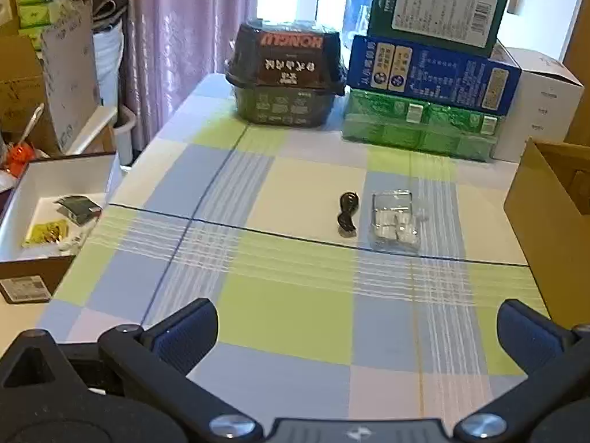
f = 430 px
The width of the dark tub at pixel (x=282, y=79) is 200 millimetres.
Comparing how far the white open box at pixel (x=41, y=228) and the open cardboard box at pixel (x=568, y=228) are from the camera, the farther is the white open box.
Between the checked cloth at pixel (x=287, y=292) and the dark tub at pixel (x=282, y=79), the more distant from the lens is the dark tub.
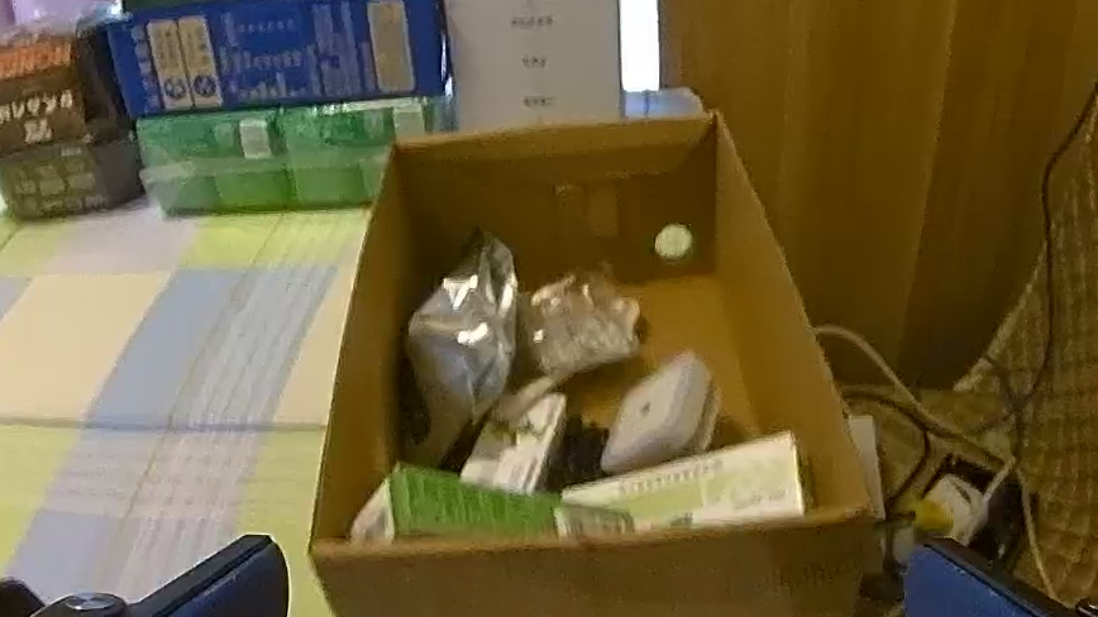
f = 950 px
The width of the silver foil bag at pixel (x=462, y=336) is 66 millimetres.
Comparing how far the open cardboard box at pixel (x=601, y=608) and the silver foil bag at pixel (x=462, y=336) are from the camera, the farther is the silver foil bag.
